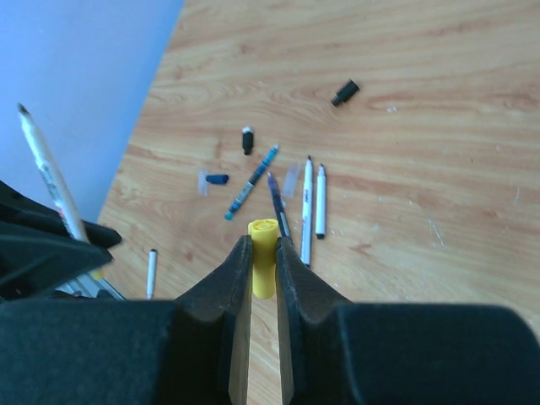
**Question:** Find the distance between the spot at (225, 187) and the spot at (73, 214). In cm, please. Tell me briefly.
**Answer:** Estimated: 26.3 centimeters.

**Question:** What's the camera's distance to the spot at (225, 187)? In cm, please. Answer in a sentence.
**Answer:** The depth is 47.4 centimeters.

**Question:** what is distance of the spot at (487, 150) to the camera
In cm, please. Tell me briefly.
**Answer:** 27.7 centimeters, roughly.

**Question:** Which is farther out, the spot at (73, 214) or the spot at (62, 160)? Answer in a sentence.
**Answer:** That would be the spot at (62, 160).

**Question:** How far apart are the spot at (158, 38) and the spot at (399, 237) in real space, point to point? In cm, please. Tell me briefly.
**Answer:** Close to 75.4 centimeters.

**Question:** From this vantage point, how far off is the spot at (487, 27)? In cm, please. Answer in a sentence.
**Answer:** It's 30.7 centimeters away.

**Question:** Estimate the camera's range to the spot at (399, 237). In cm, please. Answer in a sentence.
**Answer:** I'd say 30.1 centimeters.

**Question:** Camera-to-spot at (158, 38) range? In cm, please. Answer in a sentence.
**Answer:** That's 78.8 centimeters.

